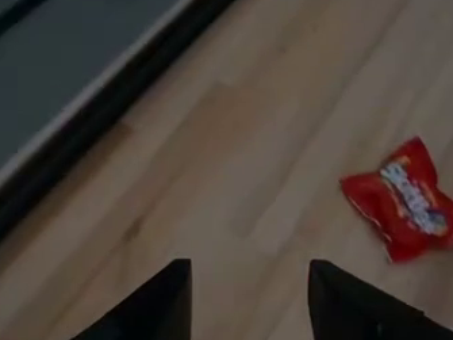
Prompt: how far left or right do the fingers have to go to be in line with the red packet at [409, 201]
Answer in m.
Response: About 0.124 metres to the right.

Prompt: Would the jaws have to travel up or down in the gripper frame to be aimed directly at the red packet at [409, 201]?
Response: Shift down.

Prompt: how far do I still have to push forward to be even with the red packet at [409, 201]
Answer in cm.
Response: Approximately 19.1 centimetres.

